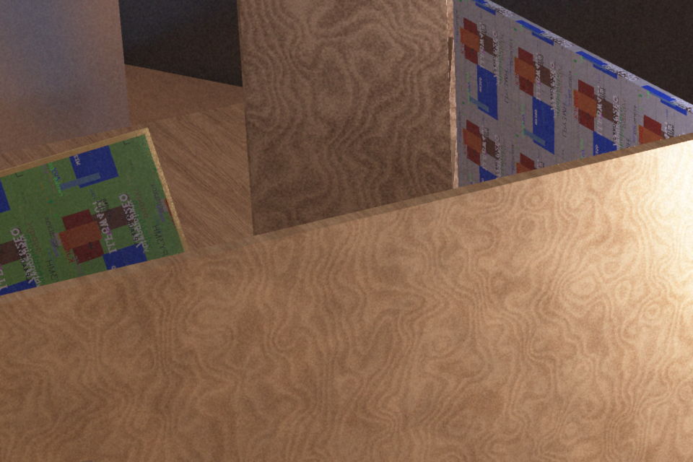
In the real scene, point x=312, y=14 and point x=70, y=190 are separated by 0.72 m, point to point.
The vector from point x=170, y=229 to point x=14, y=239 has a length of 0.25 m.
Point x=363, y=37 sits 2.58 m from the camera.
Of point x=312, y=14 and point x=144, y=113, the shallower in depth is point x=312, y=14.
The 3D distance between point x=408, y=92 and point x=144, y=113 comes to 3.41 m.
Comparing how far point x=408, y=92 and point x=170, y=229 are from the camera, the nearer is point x=408, y=92.
